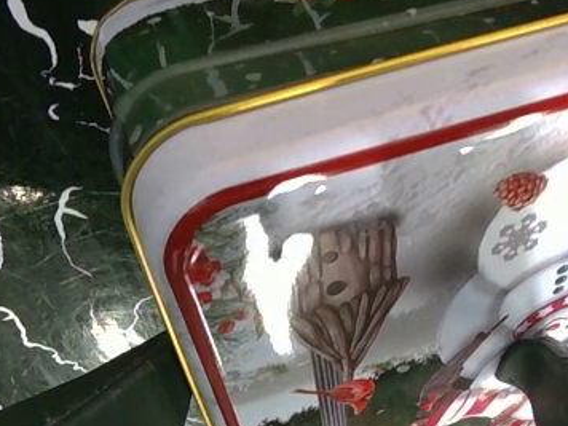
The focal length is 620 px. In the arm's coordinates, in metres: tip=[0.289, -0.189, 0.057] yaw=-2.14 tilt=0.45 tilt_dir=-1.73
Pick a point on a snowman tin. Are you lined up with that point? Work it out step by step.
Snowman tin: pixel (409, 160)
Going straight down, the gripper lands at: (359, 343)
Error right in the picture ≈ -0.003 m
Error up in the picture ≈ 0.064 m
Picture right, in the arm's axes = (cos(yaw), sin(yaw)) = (cos(-2.14), sin(-2.14)) = (-0.539, -0.842)
Picture up, in the arm's axes = (-sin(yaw), cos(yaw)) = (0.842, -0.539)
Move = error right × picture right + error up × picture up = -0.003 × (-0.539, -0.842) + 0.064 × (0.842, -0.539) = (0.056, -0.032) m
New position = tip + move = (0.289, -0.189) + (0.056, -0.032) = (0.345, -0.221) m
Length of the move = √(0.056² + (-0.032)²) = 0.064 m
Lined up (within 0.02 m)? 0.064 ≥ 0.02, so no
